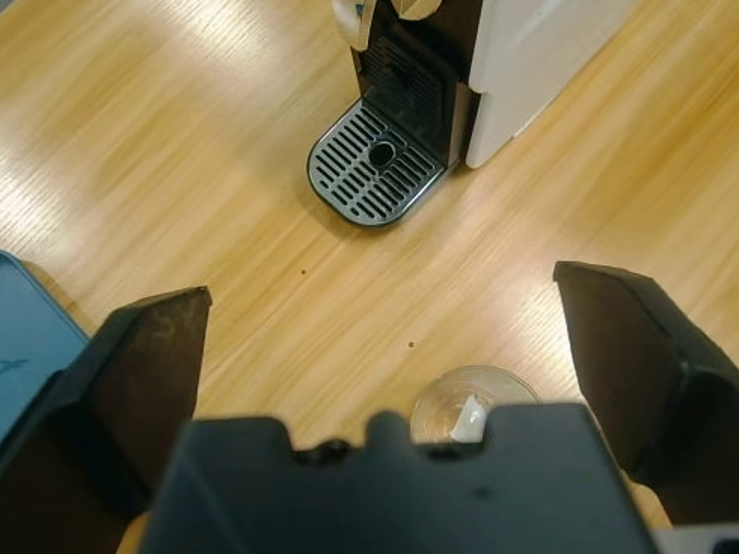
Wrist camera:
Which one is farther, camera-wise: point x=542, y=26 or point x=184, y=335?
point x=542, y=26
Depth to point x=104, y=462, please.
~7.7 cm
Not the pixel distance, the real one: how far is point x=542, y=26 from point x=104, y=462?
~26.6 cm
Work out how far point x=617, y=257 is from the camera's viewpoint.
~32.5 cm
Report the depth value at point x=208, y=270.
~34.9 cm
depth of point x=239, y=156
~37.1 cm
Distance of point x=264, y=249 from the lens?
~35.0 cm
